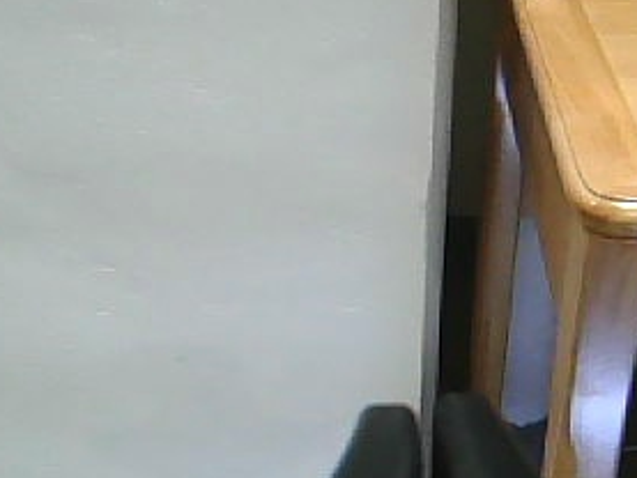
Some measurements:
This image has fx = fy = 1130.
[request] How much distance separates the camera from the spot at (594, 207), in millimetres? Roughly is fine.
[reply] 505 mm
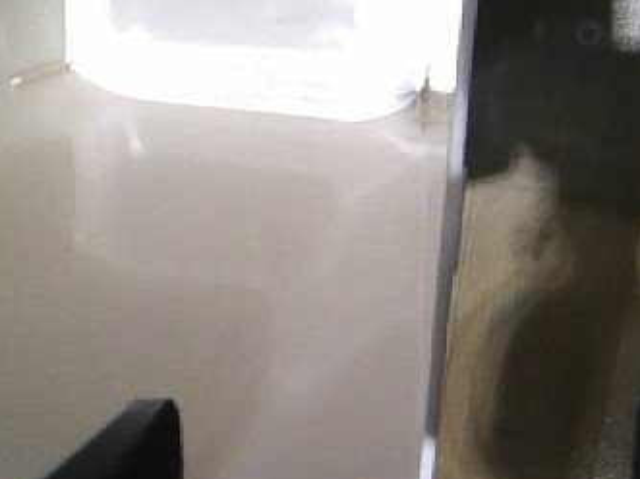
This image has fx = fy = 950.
[request] How much distance separates the camera from the spot at (252, 105), in millimetres? Roughly is fine.
[reply] 693 mm
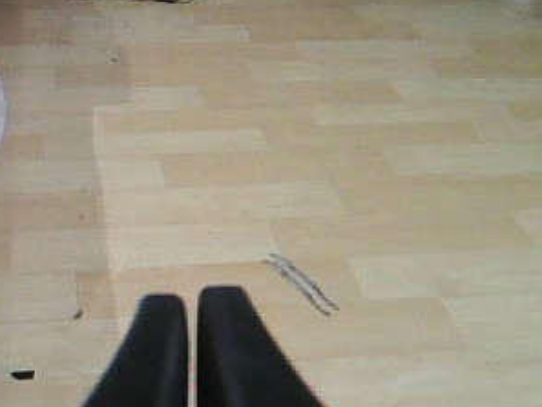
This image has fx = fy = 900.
[request] How much distance separates the camera from the spot at (369, 0), in millimetres? Roughly is fine.
[reply] 2808 mm
